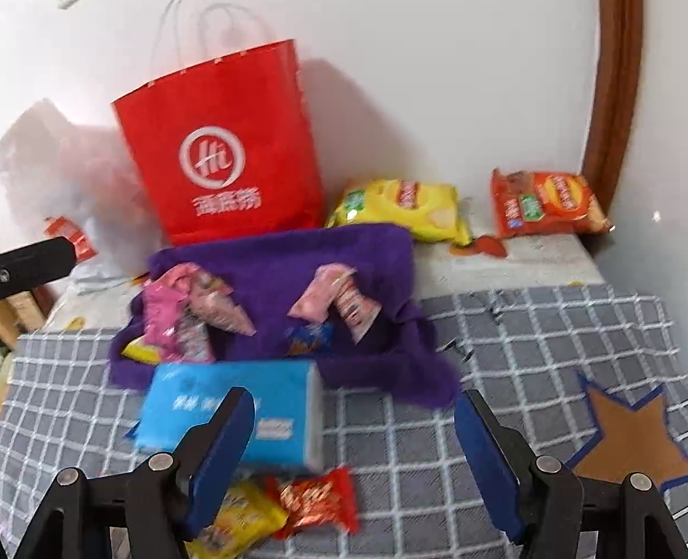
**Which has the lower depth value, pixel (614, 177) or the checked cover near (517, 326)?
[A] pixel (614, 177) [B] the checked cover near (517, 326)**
[B] the checked cover near (517, 326)

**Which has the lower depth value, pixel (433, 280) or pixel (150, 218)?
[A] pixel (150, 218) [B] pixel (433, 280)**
[B] pixel (433, 280)

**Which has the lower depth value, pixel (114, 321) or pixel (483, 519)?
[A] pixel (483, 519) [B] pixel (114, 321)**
[A] pixel (483, 519)

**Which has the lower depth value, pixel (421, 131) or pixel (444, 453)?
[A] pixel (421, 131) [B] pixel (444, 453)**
[B] pixel (444, 453)

